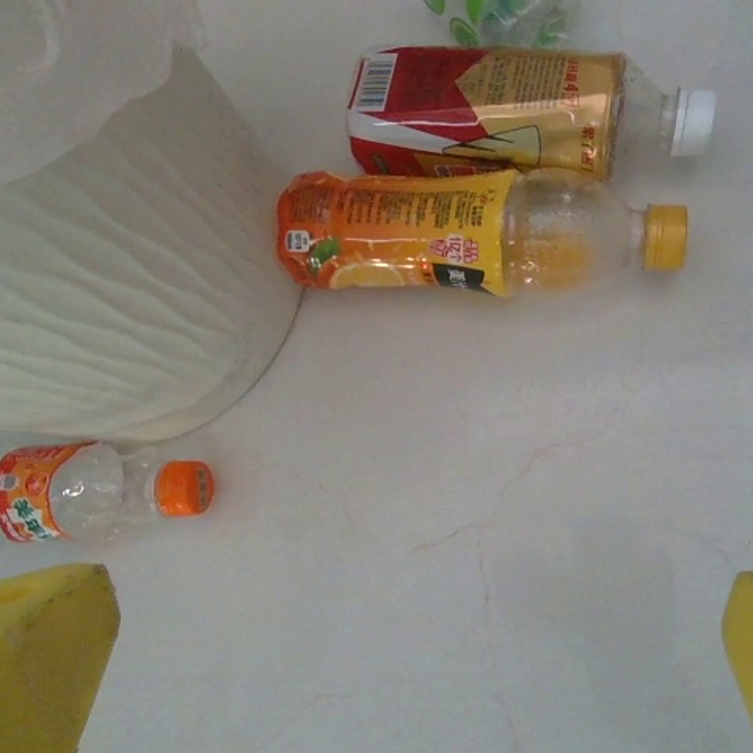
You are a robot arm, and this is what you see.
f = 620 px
Question: Say the thin liner at (54, 63) is blown leftward. Does it drift toward the edge or the middle of the image?
Answer: The edge

Question: Which one, the red-gold bottle at (493, 113) or the thin liner at (54, 63), is not the rightmost of the two?
Answer: The thin liner

Question: Suppose you skip the red-gold bottle at (493, 113) except when it is nearer the camera than the thin liner at (54, 63). Do you skip the red-gold bottle at (493, 113)?
Answer: Yes

Question: If a background remover erased everything farther away than the nearer of the thin liner at (54, 63) and the red-gold bottle at (493, 113), would the thin liner at (54, 63) survive?
Answer: Yes

